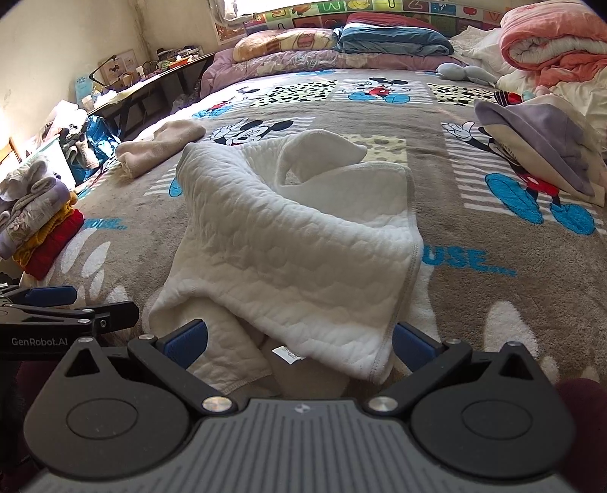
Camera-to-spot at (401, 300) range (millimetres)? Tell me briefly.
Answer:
234 millimeters or so.
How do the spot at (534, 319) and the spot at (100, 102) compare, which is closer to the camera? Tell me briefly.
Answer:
The spot at (534, 319), I think.
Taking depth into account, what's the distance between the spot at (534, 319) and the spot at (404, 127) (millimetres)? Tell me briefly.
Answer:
Approximately 483 millimeters.
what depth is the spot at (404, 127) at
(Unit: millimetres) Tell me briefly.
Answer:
About 547 millimeters from the camera.
